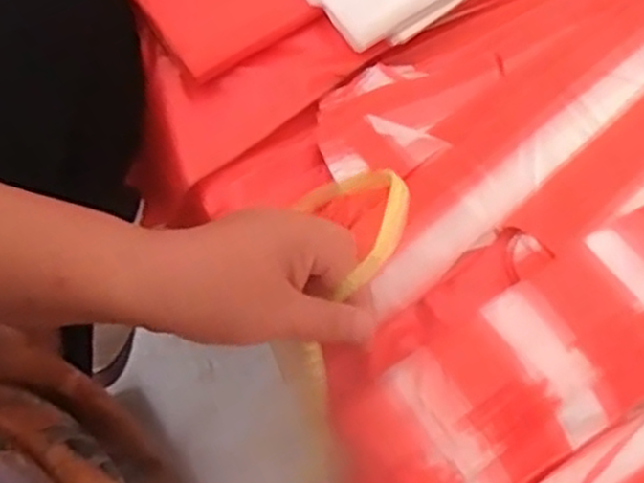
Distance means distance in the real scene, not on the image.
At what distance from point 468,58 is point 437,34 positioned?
4.5 centimetres

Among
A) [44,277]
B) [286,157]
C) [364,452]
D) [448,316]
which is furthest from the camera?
[286,157]

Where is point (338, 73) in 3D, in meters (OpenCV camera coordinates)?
(0.012, -0.118, 0.531)

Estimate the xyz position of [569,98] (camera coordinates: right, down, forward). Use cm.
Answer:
(16.8, -9.7, 50.2)

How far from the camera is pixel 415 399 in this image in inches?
17.27

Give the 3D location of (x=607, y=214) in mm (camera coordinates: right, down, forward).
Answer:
(184, -17, 482)

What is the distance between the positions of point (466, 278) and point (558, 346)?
0.08m

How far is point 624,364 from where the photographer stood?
1.424 feet

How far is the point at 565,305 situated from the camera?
1.460ft

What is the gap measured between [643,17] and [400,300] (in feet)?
0.87

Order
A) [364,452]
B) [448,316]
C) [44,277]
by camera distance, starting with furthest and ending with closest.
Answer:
[448,316] > [364,452] > [44,277]

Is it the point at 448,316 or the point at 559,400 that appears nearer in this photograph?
the point at 559,400

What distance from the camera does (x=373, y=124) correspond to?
0.50 meters

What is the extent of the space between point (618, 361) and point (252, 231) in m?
0.22

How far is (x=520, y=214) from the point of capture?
48.4 centimetres

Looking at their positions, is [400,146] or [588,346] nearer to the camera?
[588,346]

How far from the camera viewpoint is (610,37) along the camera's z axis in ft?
1.68

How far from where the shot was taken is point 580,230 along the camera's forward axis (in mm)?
477

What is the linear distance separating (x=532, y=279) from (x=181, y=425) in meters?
0.57

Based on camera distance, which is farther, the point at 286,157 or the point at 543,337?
the point at 286,157

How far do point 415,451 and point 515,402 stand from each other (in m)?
0.06

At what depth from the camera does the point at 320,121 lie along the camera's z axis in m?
0.53

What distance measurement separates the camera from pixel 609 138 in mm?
499
